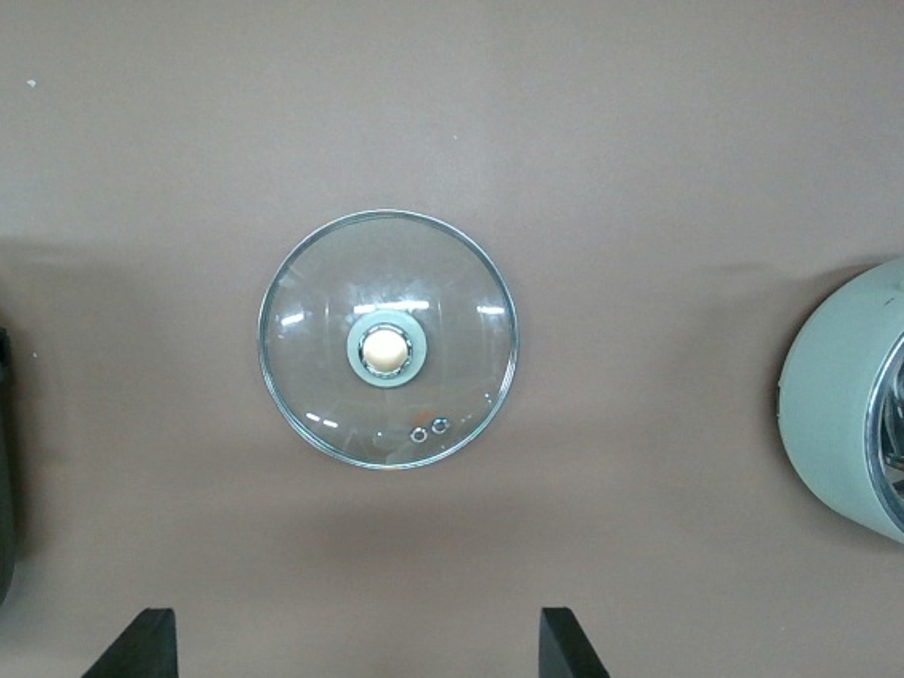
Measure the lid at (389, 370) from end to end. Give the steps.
Physical size: about 23.7 cm
Edge pixels: (389, 211), (389, 468)
Apparent size = 468 - 211 = 257 px
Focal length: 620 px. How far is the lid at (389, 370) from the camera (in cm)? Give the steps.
Distance from the camera = focal length * physical size / apparent size = 620 * 23.7 / 257 = 57.2 cm
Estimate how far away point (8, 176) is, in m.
0.561
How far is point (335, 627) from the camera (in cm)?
61.9
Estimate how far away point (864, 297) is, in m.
0.494
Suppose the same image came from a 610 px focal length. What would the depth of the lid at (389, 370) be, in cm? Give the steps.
Distance from the camera = focal length * physical size / apparent size = 610 * 23.7 / 257 = 56.3 cm
